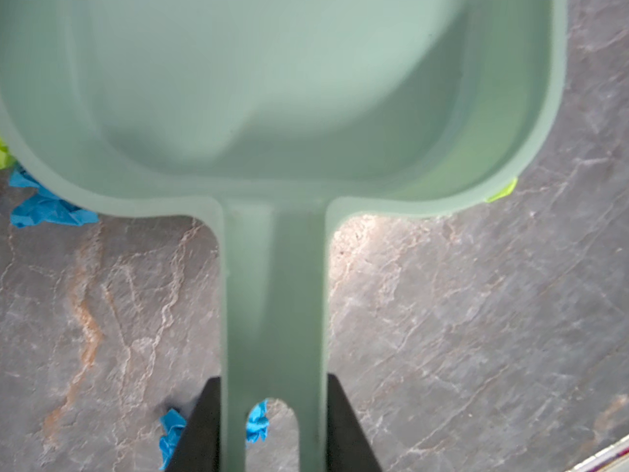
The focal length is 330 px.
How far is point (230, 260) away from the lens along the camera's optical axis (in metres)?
0.075

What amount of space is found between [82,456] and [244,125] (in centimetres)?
18.7

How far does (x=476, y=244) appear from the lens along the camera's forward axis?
15.9cm

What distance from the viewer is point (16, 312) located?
0.129 metres

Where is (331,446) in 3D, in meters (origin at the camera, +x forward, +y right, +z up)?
(0.071, 0.003, -0.040)

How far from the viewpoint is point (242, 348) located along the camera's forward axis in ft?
0.247

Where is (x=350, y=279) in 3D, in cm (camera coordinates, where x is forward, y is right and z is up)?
(15.4, 1.5, -1.8)

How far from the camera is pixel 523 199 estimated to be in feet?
0.509

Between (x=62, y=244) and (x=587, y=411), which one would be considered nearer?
(x=62, y=244)

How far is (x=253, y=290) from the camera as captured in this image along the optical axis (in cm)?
7.5

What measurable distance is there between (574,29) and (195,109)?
0.457 feet

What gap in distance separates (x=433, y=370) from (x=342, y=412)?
126 millimetres

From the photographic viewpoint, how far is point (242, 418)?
0.245ft

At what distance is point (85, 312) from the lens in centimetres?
13.5

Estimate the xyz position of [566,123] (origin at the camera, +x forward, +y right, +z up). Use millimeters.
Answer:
(145, 98, 43)

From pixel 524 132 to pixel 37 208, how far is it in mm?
149

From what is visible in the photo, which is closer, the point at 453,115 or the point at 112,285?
the point at 453,115

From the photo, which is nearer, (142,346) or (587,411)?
(142,346)

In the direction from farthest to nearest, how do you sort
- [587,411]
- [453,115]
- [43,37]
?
[587,411] → [453,115] → [43,37]

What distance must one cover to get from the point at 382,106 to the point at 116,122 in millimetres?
89

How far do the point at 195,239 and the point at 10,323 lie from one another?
0.093 m

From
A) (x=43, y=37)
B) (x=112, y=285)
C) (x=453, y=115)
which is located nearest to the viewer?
(x=43, y=37)

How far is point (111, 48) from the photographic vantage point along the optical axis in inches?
3.68
